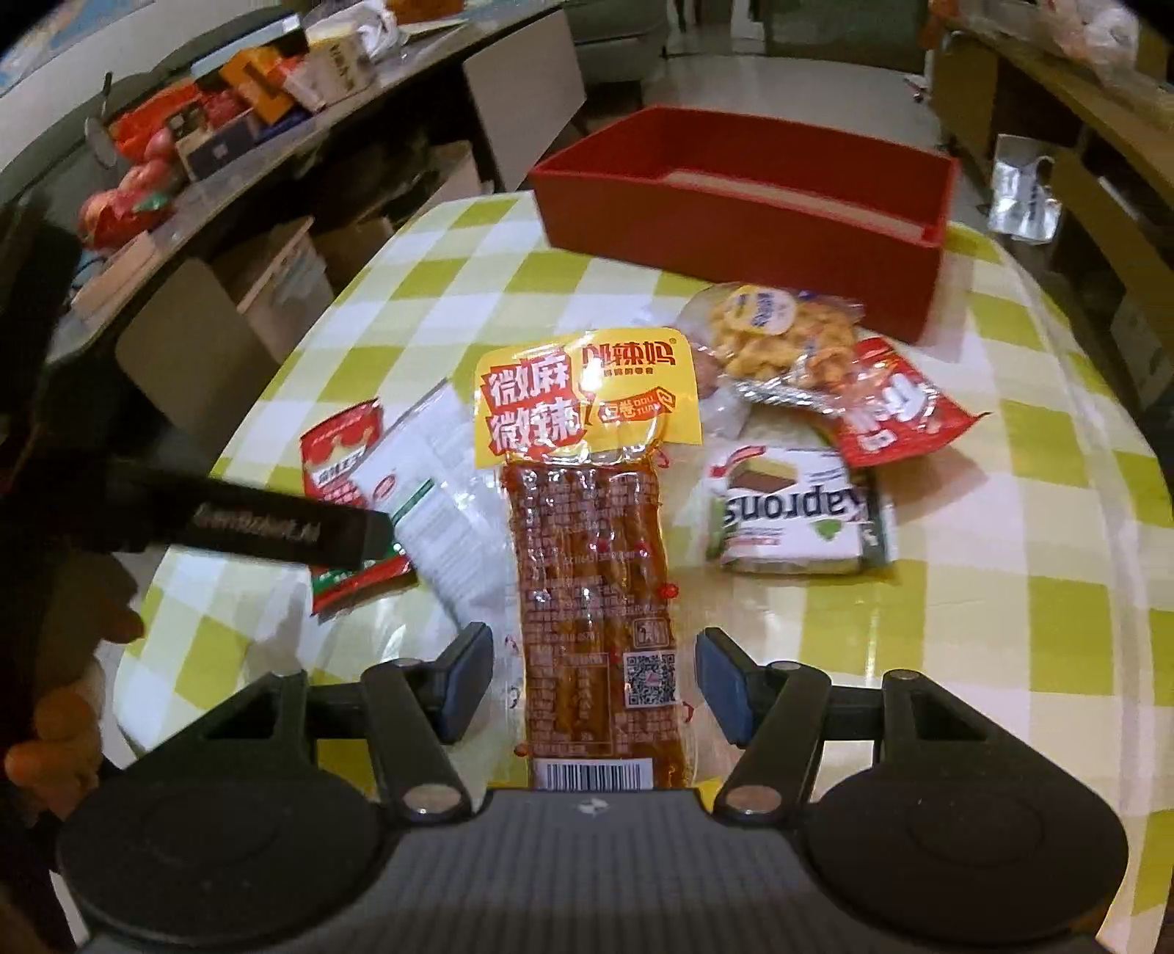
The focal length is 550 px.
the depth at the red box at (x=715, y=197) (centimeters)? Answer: Roughly 27 cm.
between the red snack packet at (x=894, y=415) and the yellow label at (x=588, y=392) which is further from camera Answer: The red snack packet.
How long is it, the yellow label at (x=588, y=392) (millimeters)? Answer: Roughly 64 mm.
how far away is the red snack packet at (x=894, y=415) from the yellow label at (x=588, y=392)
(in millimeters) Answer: Roughly 161 mm.
